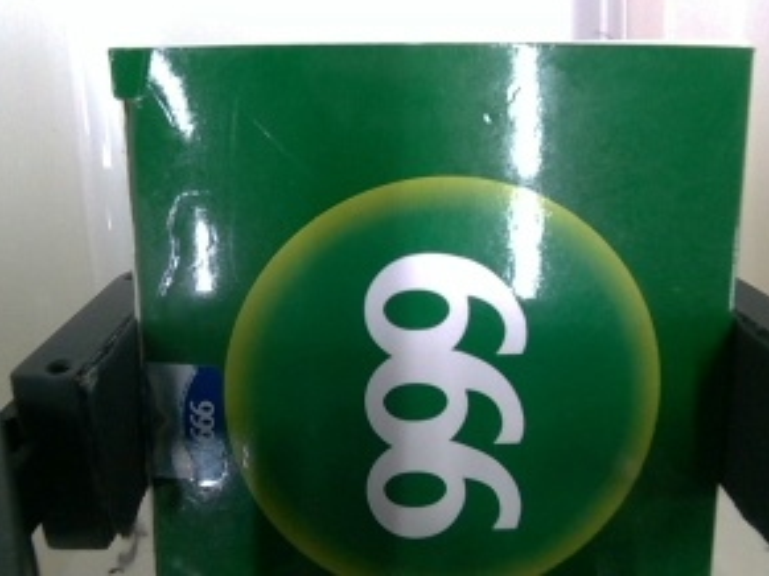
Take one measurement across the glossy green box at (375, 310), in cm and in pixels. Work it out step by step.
Physical span ≈ 6.7 cm
Endpoints: (141, 310), (728, 310)
Apparent span = 728 − 141 = 587 px
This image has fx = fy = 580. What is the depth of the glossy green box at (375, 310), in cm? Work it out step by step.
Distance from the camera = focal length × physical span ÷ apparent span = 580 × 6.7 ÷ 587 = 6.6 cm
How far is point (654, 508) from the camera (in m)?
0.067
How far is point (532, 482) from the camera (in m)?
0.064
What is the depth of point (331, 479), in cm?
6.4
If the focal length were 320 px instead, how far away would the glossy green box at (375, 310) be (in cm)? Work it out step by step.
Distance from the camera = focal length × physical span ÷ apparent span = 320 × 6.7 ÷ 587 = 3.7 cm
